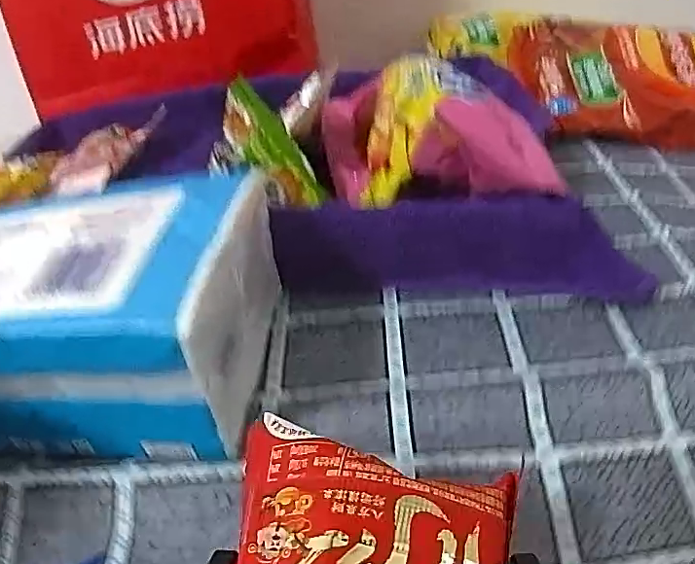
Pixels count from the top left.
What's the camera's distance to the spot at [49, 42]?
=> roughly 40.7 centimetres
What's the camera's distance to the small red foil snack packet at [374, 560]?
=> roughly 9.5 centimetres
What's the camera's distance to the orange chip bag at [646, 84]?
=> roughly 34.1 centimetres
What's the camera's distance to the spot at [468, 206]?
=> roughly 22.0 centimetres
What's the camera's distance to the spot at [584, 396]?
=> roughly 18.3 centimetres
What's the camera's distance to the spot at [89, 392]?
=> roughly 16.4 centimetres
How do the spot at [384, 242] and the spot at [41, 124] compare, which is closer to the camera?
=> the spot at [384, 242]
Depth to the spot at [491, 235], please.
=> roughly 22.2 centimetres
